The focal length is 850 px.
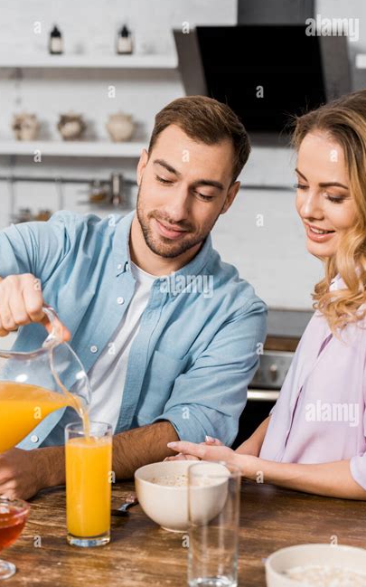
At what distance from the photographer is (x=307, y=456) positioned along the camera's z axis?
5.68ft

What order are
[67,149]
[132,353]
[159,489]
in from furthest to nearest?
[67,149] > [132,353] > [159,489]

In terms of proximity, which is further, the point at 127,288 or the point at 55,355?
the point at 127,288

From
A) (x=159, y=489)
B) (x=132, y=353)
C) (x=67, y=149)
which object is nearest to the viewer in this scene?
(x=159, y=489)

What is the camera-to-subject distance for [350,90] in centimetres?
363

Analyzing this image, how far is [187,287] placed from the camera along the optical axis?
82.3 inches

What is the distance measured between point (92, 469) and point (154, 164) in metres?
0.98

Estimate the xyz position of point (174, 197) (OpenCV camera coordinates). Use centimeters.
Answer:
(-2, -23, 203)

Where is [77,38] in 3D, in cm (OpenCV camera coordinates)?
(-50, -120, 404)

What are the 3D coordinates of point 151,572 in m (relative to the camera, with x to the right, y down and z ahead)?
(-0.04, 0.39, 1.18)

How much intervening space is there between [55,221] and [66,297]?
220mm

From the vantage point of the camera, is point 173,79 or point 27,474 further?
point 173,79

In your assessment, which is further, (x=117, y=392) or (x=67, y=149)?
(x=67, y=149)

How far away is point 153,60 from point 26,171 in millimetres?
914

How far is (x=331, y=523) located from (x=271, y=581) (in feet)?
1.25

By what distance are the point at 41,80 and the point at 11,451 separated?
2.98 meters

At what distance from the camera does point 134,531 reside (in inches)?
52.7

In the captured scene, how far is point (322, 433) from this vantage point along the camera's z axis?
5.58ft

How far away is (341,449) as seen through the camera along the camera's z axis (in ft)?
5.54

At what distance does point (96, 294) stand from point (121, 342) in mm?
135

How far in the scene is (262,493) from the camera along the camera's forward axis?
155cm

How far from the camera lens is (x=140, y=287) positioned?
2.15 meters

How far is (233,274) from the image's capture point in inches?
88.0
